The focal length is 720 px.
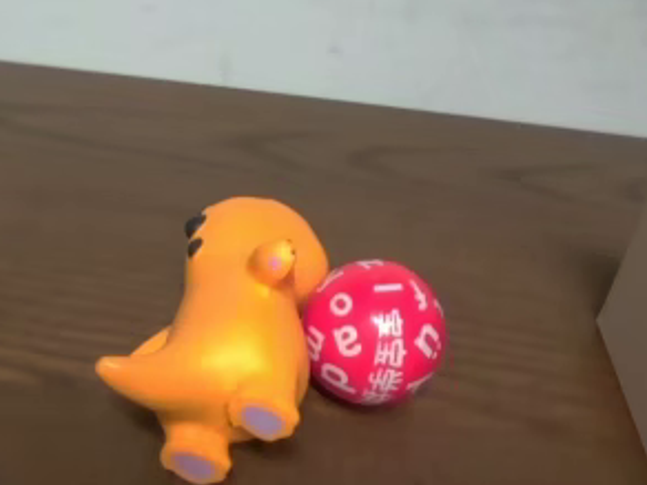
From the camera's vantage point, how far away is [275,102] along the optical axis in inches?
23.44

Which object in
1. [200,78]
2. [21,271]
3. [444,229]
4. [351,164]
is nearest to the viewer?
[21,271]

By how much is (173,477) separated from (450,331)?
6.48 inches

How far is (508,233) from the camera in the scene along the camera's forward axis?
0.47 m

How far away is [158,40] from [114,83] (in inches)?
2.00

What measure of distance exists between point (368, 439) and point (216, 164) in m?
0.25

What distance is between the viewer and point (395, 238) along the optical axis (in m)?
0.45

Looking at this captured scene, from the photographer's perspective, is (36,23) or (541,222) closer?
(541,222)

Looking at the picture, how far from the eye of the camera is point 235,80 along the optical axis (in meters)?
0.60

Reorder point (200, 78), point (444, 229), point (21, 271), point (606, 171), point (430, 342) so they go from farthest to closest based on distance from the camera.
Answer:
1. point (200, 78)
2. point (606, 171)
3. point (444, 229)
4. point (21, 271)
5. point (430, 342)

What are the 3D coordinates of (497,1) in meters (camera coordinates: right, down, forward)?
(0.136, -0.190, 0.561)

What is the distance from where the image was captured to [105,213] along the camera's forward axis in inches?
16.99

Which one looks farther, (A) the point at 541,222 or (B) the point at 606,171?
(B) the point at 606,171

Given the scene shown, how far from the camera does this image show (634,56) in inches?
23.08

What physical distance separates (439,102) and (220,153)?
0.681 feet

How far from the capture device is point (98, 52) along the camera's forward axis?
591mm

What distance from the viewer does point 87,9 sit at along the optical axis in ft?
1.87

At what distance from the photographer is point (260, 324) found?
271 mm

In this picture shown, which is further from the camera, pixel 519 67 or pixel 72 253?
pixel 519 67

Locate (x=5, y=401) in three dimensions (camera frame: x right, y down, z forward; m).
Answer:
(-0.135, 0.068, 0.304)

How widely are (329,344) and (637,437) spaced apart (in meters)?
0.15

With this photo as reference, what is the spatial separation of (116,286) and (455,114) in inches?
13.96

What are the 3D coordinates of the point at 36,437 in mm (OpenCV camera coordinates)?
(-117, 79, 291)
